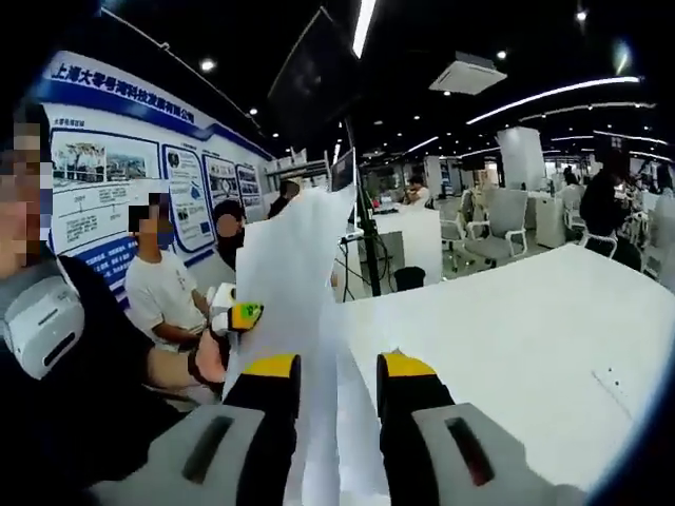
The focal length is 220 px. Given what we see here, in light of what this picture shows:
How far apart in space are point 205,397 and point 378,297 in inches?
20.09

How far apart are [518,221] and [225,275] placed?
10.589ft

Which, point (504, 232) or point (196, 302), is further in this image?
point (504, 232)

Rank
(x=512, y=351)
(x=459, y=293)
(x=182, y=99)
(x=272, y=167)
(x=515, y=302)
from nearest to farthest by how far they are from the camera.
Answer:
(x=512, y=351), (x=515, y=302), (x=459, y=293), (x=182, y=99), (x=272, y=167)

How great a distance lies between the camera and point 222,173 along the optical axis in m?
2.635

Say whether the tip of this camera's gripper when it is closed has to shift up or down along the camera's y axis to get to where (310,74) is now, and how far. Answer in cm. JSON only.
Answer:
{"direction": "up", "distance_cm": 65.7}

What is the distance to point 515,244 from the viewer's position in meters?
1.522

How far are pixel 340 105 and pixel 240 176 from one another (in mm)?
3303

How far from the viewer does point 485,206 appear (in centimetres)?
208.3

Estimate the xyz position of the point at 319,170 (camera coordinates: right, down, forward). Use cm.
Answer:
(-42.1, -191.6, 468.8)

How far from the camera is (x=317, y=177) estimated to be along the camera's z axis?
4.711 metres

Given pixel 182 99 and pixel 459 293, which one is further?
pixel 182 99

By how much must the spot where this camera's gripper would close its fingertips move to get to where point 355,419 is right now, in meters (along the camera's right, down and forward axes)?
(0.012, 0.154, 0.100)

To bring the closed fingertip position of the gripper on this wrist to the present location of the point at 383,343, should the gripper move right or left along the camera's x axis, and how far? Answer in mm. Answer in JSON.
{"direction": "right", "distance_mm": 71}

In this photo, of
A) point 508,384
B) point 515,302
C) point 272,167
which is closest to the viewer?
point 508,384

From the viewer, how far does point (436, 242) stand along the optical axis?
1.913 metres

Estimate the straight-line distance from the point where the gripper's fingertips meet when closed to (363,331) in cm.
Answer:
31.0

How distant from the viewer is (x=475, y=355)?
278 mm

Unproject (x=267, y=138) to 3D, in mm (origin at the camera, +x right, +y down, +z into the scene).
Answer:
(-1646, -2744, 4482)

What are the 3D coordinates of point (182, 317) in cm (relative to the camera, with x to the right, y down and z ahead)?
(-75.7, 30.2, 86.3)

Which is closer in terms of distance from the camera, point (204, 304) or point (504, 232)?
point (204, 304)

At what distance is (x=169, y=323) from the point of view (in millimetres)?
777

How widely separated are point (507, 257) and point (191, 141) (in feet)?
11.014

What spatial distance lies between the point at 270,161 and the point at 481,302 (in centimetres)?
562.9

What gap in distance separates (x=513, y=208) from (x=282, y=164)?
14.723ft

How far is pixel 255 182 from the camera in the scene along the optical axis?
396.9cm

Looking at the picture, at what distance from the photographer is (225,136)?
108.81 inches
